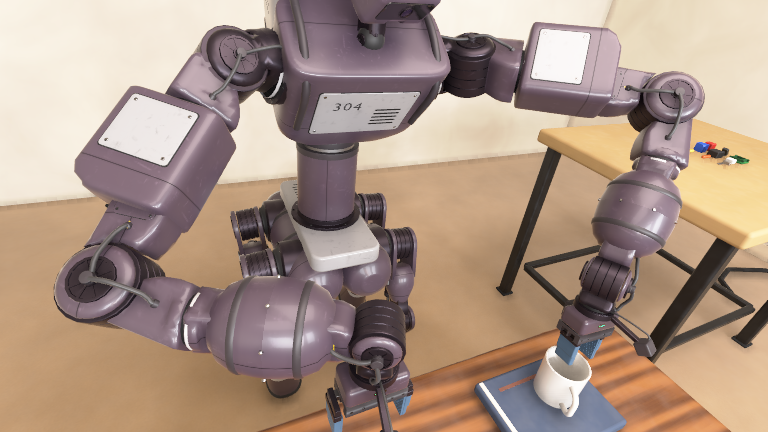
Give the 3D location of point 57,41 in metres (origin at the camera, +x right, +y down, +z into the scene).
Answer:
(-1.460, -0.780, 1.732)

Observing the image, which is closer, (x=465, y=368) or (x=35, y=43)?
(x=465, y=368)

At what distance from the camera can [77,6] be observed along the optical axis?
1.699m

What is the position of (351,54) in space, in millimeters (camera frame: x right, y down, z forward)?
(-55, -274, 657)

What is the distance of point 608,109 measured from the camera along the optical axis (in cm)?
74.1

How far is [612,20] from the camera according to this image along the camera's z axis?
2892 millimetres

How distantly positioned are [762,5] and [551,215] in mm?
1573

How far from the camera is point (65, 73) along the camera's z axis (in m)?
1.802

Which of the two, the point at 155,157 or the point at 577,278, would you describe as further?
the point at 577,278

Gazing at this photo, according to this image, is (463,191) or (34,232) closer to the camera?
(34,232)

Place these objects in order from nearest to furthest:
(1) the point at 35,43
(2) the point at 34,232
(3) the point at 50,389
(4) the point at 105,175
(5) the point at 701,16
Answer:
(4) the point at 105,175
(3) the point at 50,389
(1) the point at 35,43
(2) the point at 34,232
(5) the point at 701,16

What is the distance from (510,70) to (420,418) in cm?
71.7

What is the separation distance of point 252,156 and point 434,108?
127.7cm

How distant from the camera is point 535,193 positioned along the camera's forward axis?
1525 mm

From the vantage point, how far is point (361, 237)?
103.8 centimetres

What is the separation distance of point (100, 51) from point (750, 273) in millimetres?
3547

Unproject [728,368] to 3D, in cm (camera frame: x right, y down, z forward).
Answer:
(138.6, 61.4, 156.0)

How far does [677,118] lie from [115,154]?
2.911 ft

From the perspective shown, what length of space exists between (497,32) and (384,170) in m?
1.201

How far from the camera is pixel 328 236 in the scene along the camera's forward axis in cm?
102.7

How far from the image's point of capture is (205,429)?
1156 mm

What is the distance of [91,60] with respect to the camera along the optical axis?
1.816m

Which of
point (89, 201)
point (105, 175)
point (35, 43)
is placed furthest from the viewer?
point (89, 201)
